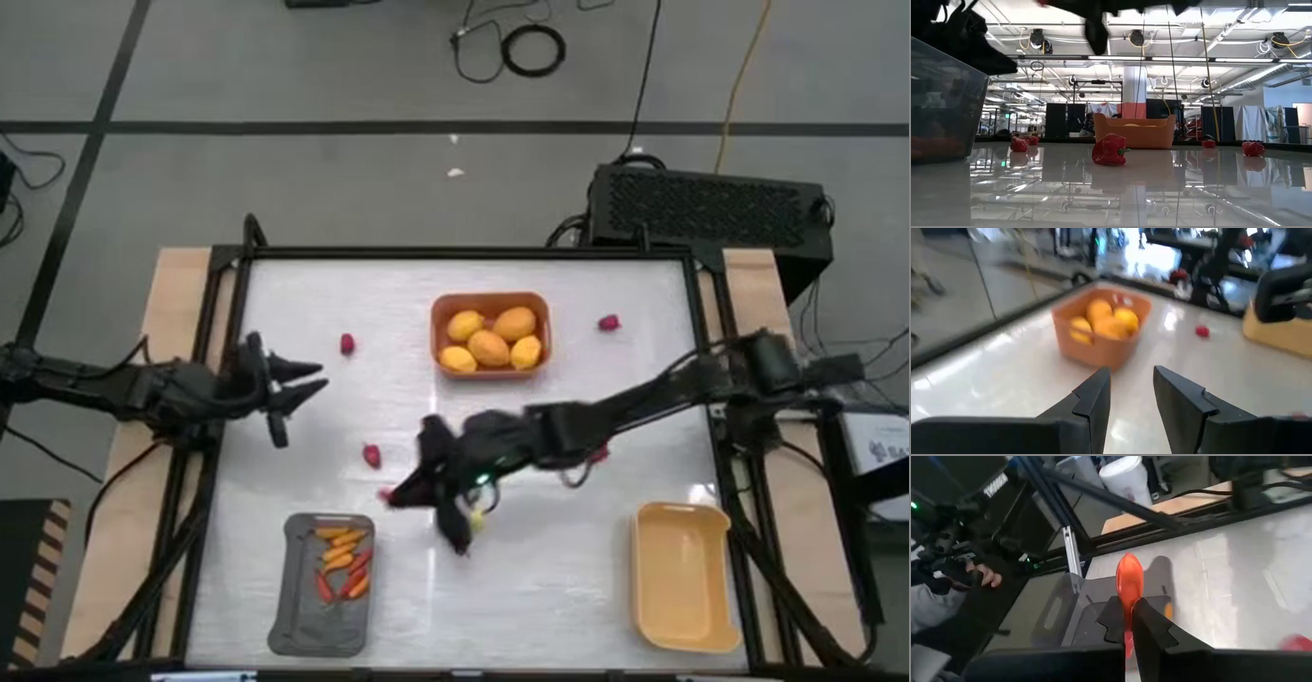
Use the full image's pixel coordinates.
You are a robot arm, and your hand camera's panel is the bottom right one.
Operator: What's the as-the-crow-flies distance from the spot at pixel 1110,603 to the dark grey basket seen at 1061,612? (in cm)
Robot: 27.5 cm
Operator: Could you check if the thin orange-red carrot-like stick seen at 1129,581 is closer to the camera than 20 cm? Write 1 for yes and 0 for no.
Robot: 1
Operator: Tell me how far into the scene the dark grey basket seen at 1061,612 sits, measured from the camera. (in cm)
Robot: 34.8 cm
